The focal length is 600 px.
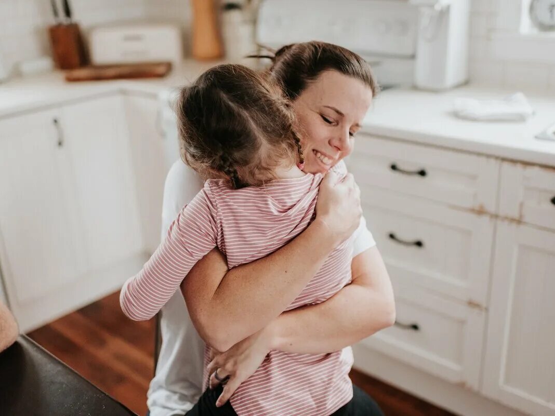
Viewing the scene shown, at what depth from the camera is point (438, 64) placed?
2.17m

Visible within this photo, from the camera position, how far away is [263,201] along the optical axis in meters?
0.93

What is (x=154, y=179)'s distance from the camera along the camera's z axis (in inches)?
107

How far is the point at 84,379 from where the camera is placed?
876 millimetres

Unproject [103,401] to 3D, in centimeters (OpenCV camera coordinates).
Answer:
(-24, 26, 82)

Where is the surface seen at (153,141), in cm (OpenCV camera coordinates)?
(-54, -29, 265)

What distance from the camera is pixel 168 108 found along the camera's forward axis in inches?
94.1

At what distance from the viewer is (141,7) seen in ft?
11.0

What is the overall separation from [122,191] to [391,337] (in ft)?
4.70

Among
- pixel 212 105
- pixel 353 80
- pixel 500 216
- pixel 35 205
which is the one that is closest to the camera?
pixel 212 105

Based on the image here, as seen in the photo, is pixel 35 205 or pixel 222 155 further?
pixel 35 205

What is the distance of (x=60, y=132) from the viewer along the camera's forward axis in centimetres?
250

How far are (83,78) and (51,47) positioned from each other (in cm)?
52

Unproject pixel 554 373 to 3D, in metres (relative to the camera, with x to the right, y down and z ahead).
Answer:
(0.79, 0.47, 1.71)

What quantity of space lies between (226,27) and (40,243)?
1374 millimetres

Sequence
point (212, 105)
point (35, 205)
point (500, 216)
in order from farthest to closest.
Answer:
1. point (35, 205)
2. point (500, 216)
3. point (212, 105)

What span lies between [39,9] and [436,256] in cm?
226

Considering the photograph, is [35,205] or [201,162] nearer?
[201,162]

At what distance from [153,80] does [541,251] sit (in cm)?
180

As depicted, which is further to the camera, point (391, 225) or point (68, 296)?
point (68, 296)

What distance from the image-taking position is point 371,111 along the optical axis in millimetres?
1971

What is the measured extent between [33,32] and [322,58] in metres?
2.35

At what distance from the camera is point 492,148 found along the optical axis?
1605 millimetres
